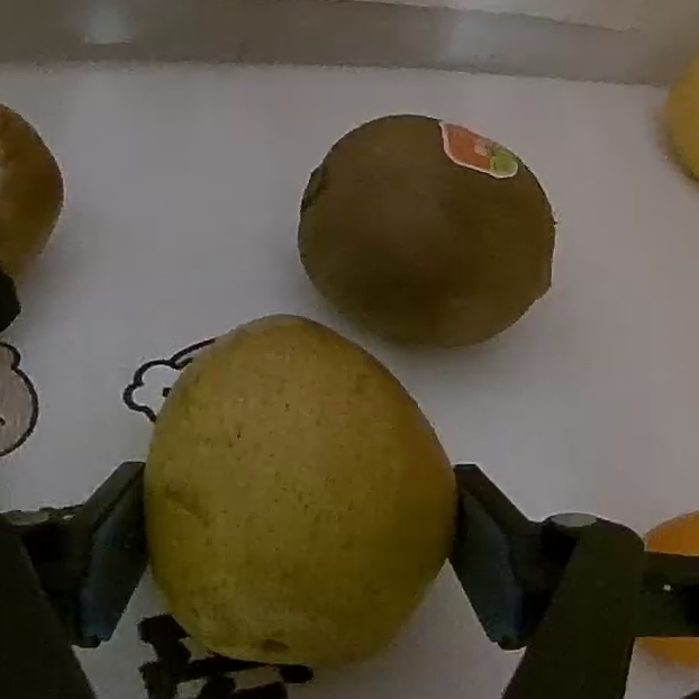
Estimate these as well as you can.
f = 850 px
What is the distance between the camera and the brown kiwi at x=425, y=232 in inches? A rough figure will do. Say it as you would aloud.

seven inches

